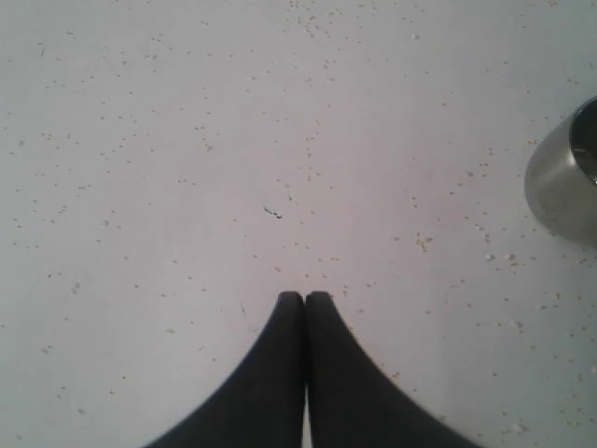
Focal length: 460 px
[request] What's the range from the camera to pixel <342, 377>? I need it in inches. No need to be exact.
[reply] Close to 3 inches.
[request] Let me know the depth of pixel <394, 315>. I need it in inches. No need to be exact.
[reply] Estimated at 12 inches.
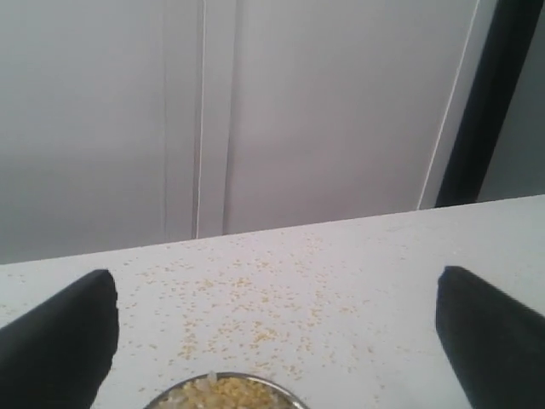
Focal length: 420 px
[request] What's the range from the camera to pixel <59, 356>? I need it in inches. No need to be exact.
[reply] Close to 4 inches.
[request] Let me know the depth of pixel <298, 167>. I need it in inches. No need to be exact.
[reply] Estimated at 36 inches.
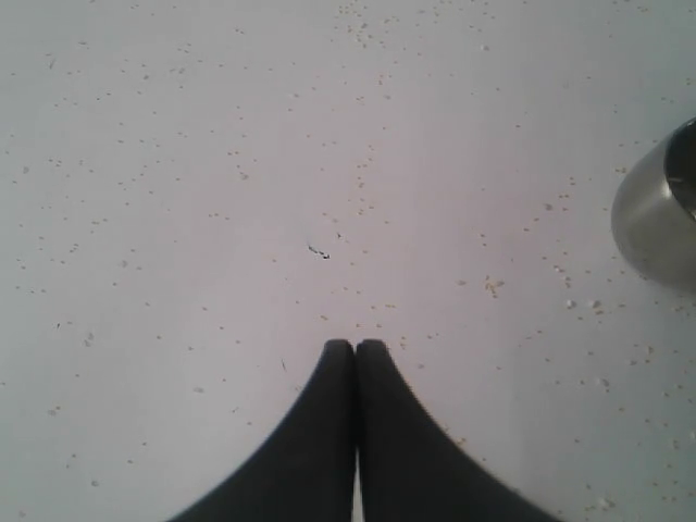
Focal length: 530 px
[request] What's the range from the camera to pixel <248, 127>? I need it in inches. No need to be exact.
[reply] Close to 15 inches.
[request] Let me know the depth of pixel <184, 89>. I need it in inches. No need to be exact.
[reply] Estimated at 16 inches.
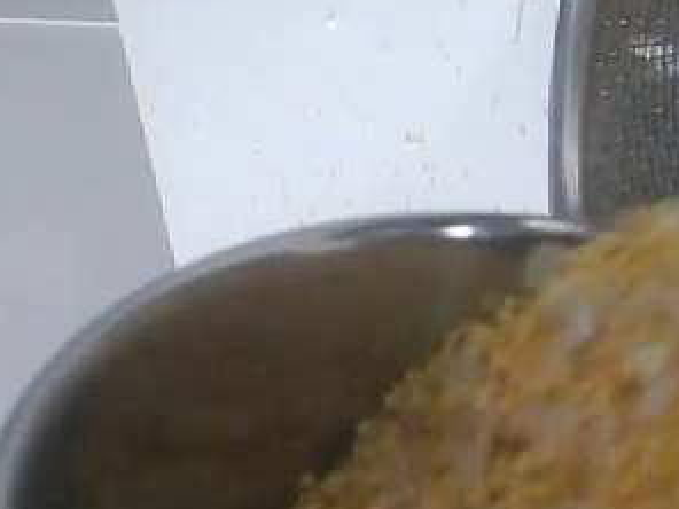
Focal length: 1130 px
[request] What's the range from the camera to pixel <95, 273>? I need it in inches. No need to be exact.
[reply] Close to 38 inches.
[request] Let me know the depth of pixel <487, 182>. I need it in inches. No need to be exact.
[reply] Estimated at 12 inches.
